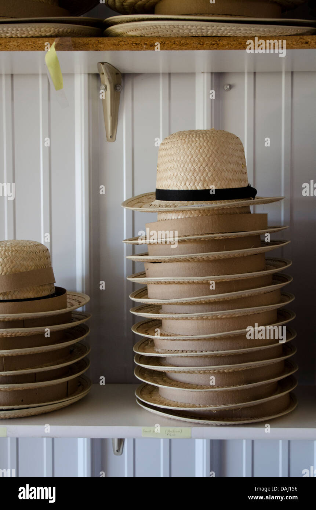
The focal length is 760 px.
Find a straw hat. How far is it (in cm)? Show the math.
Location: (171, 337)
Edges: (133, 331), (294, 317)
Apparent span = √((294 − 133)² + (331 − 317)²) = 162 px
Real span ≈ 32.9 cm
Depth = focal length × real span ÷ apparent span = 760 × 32.9 ÷ 162 = 154.3 cm
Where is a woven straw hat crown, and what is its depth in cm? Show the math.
Location: (201, 160)
Edges: (158, 163), (245, 159)
Apparent span = √((245 − 158)² + (163 − 159)²) = 87 px
Real span ≈ 17.2 cm
Depth = focal length × real span ÷ apparent span = 760 × 17.2 ÷ 87 = 150.3 cm
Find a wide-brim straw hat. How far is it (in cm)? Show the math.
Location: (217, 313)
Edges: (134, 314), (293, 299)
Apparent span = √((293 − 134)² + (314 − 299)²) = 160 px
Real span ≈ 31.6 cm
Depth = focal length × real span ÷ apparent span = 760 × 31.6 ÷ 160 = 150.1 cm
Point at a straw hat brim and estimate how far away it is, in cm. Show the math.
Location: (208, 235)
Edges: (122, 241), (288, 228)
Apparent span = √((288 − 122)² + (241 − 228)²) = 167 px
Real span ≈ 32.2 cm
Depth = focal length × real span ÷ apparent span = 760 × 32.2 ÷ 167 = 146.5 cm
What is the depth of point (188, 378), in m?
1.52
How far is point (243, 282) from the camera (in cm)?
149.6
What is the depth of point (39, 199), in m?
1.85
